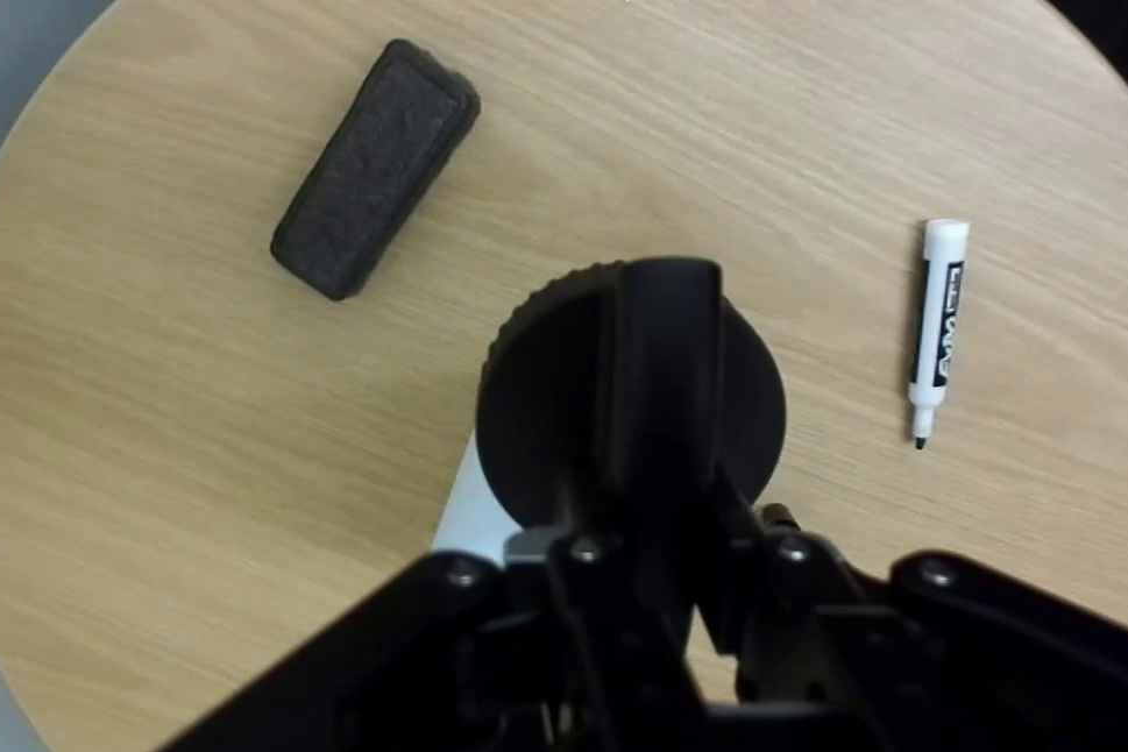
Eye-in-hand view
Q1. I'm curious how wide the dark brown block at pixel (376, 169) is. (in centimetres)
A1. 5.1 centimetres.

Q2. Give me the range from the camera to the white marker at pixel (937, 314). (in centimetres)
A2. 42.3 centimetres.

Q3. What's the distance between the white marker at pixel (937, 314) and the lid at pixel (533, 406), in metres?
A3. 0.325 metres.

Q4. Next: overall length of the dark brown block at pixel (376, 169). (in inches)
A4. 4.9 inches.

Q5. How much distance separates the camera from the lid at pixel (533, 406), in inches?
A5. 7.3 inches.

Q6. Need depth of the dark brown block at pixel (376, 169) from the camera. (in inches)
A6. 16.3 inches.

